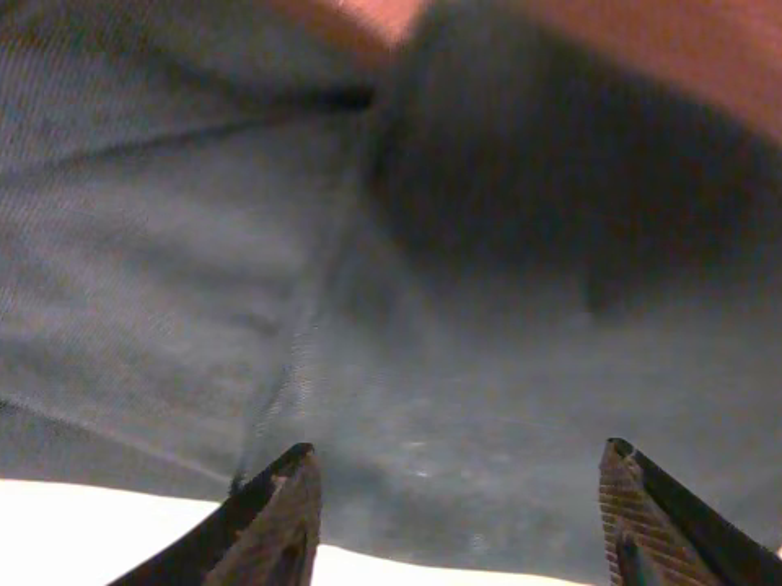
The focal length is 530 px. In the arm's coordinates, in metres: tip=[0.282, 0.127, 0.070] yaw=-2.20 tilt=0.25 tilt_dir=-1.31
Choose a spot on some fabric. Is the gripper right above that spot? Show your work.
Fabric: at (491, 271)
Where the gripper would land: (419, 341)
Offset right in the image ≈ 0.023 m
Offset up in the image ≈ 0.023 m
Image right, in the arm's axes = (cos(yaw), sin(yaw)) = (cos(-2.20), sin(-2.20)) = (-0.589, -0.808)
Image up, in the arm's axes = (-sin(yaw), cos(yaw)) = (0.808, -0.589)
Move = offset right × image right + offset up × image up = 0.023 × (-0.589, -0.808) + 0.023 × (0.808, -0.589) = (0.005, -0.032) m
New position = tip + move = (0.282, 0.127) + (0.005, -0.032) = (0.287, 0.095) m
Distance to move = √(0.005² + (-0.032)²) = 0.032 m
Lined up (within 0.02 m)? 0.032 ≥ 0.02, so no
